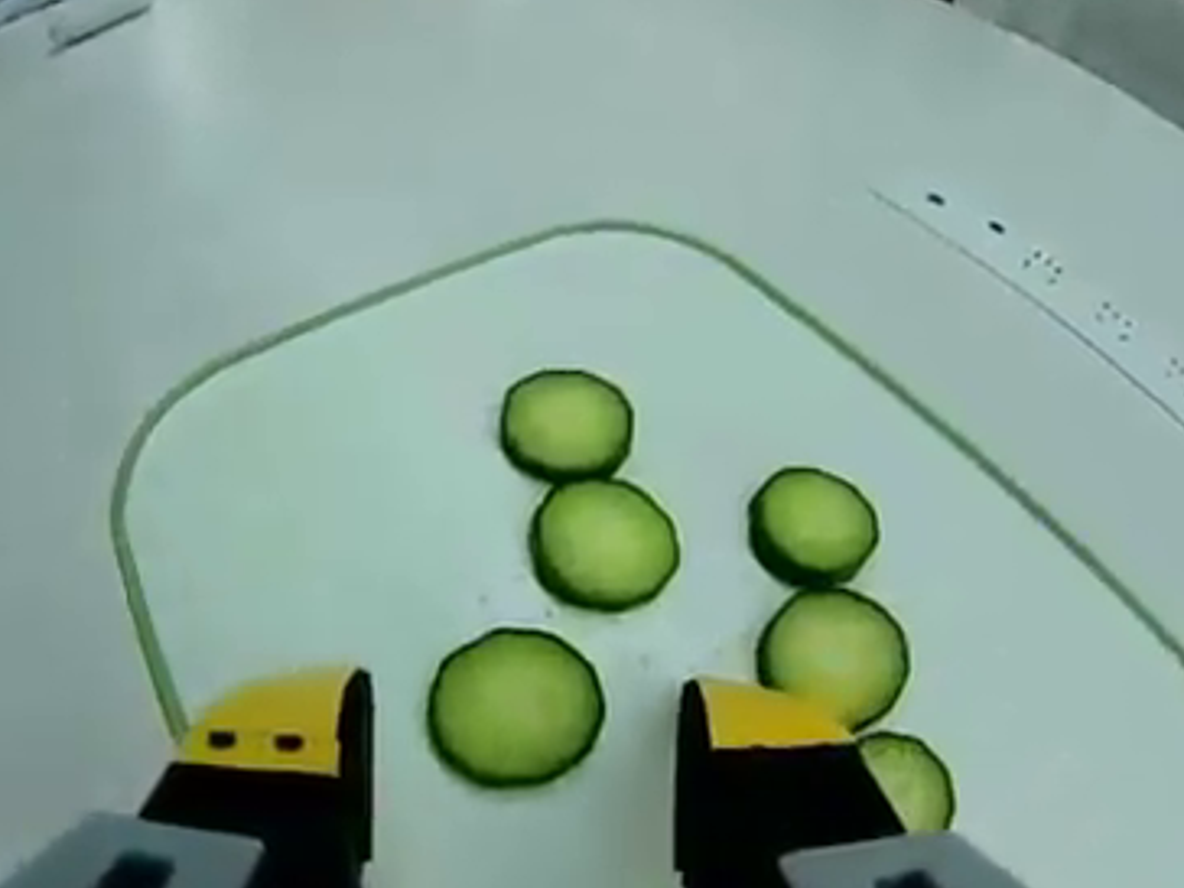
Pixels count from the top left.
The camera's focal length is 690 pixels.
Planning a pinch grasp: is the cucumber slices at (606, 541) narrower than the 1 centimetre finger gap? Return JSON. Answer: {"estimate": false}
